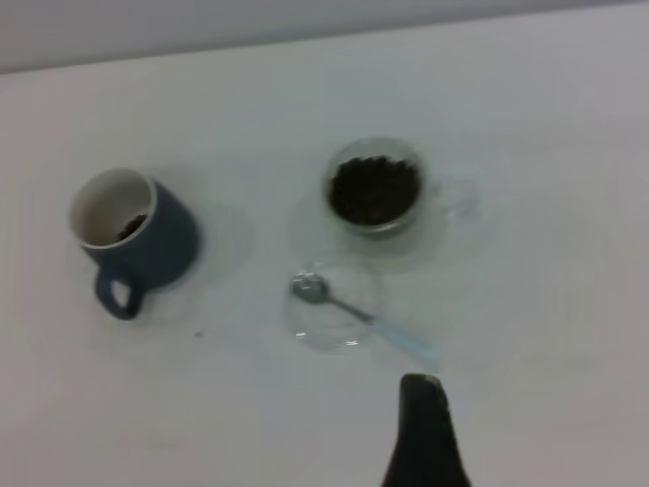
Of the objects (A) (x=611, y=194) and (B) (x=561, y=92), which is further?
(B) (x=561, y=92)

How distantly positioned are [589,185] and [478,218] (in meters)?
0.10

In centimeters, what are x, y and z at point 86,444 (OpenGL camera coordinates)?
(-19.4, -16.4, -52.1)

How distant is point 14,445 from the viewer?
53.5 centimetres

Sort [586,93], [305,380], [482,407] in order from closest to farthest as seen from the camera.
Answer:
[482,407] < [305,380] < [586,93]

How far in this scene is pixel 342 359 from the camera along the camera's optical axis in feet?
1.65

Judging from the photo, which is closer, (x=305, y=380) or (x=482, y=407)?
(x=482, y=407)

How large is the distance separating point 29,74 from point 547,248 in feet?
2.02

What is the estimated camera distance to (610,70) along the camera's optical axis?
22.73 inches

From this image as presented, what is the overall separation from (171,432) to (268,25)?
17.29 inches

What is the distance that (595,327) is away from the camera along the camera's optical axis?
47.4 cm

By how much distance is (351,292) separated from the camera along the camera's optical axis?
52.9 centimetres

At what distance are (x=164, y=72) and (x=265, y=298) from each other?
31.4 cm

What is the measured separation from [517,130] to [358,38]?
0.20m

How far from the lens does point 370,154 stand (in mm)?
515

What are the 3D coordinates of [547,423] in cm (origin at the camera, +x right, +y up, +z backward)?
(16.5, -12.6, -45.0)

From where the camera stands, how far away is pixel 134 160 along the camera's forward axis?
649 millimetres

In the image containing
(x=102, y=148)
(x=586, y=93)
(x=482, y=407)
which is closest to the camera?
(x=482, y=407)

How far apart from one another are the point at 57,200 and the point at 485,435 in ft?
1.56

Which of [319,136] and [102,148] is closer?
[319,136]

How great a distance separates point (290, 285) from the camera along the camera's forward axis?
54.4 centimetres

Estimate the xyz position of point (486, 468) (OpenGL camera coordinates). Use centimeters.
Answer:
(11.9, -15.7, -44.6)

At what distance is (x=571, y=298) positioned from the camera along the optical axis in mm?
488
